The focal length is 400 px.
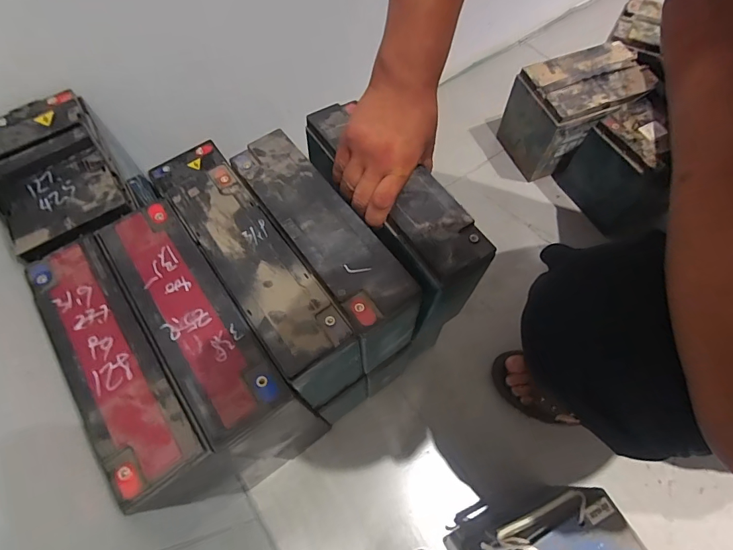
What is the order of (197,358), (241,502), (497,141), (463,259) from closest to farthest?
(197,358)
(463,259)
(241,502)
(497,141)

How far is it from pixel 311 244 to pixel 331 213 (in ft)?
0.141

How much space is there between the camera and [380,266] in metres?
0.393

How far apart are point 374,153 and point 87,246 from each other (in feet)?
1.008

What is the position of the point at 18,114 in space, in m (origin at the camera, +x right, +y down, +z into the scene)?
(-0.429, -0.199, 0.499)

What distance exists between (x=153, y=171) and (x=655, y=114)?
2.903 ft

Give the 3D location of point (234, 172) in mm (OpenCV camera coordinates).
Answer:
(-148, -115, 454)

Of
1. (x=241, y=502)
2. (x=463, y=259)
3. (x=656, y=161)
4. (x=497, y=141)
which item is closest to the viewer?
(x=463, y=259)

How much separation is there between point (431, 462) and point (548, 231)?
502 millimetres

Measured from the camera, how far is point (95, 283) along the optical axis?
0.392 m

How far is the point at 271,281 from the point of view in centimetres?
39.1

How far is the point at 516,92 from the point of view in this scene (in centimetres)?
80.6

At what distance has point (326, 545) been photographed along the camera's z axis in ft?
1.952

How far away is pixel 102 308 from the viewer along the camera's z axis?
0.381m

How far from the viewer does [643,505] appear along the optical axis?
62.1 cm

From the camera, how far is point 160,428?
0.330 metres

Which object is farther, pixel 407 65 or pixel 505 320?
pixel 505 320

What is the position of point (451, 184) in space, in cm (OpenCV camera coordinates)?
(18.6, -19.9, 88.4)

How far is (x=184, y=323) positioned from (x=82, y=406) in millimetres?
102

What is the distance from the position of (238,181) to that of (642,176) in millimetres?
663

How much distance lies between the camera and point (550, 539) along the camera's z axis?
0.437 meters

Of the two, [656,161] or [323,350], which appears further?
[656,161]

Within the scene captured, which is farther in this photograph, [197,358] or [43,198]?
[43,198]
